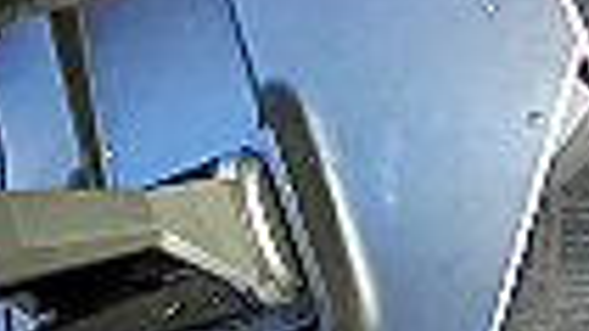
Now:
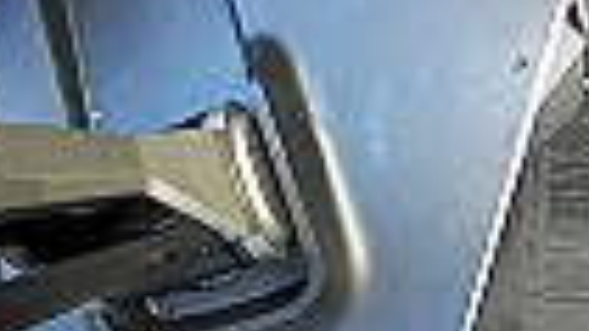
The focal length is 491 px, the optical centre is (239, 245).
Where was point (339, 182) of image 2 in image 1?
[350, 227]
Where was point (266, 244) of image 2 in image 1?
[277, 292]
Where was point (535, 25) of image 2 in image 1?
[547, 80]
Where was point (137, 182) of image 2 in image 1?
[148, 236]
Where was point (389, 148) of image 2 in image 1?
[401, 198]
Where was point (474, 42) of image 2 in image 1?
[485, 95]
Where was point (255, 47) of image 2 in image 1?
[267, 96]
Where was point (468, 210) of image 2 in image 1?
[480, 262]
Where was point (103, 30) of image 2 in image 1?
[118, 71]
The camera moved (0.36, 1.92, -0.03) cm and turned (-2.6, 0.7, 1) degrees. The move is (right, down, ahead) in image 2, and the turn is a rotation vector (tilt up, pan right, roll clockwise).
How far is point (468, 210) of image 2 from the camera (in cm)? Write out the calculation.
Match in image 1: (480, 262)
Lens distortion: small
Without the rotation = (480, 262) rotated by (2.6, -0.7, -1) degrees = (473, 236)
Shift in y = 236 − 210 = 26 px
Pixels from centre = 236 − 245 = -9 px
Depth = (focal length × move down − pixels from centre × move ahead) / shift = (491 × 1.92 − (-9) × (-0.03)) / 26 = (942.72 − 0.27) / 26 = 942.45 / 26 = 36.2 cm
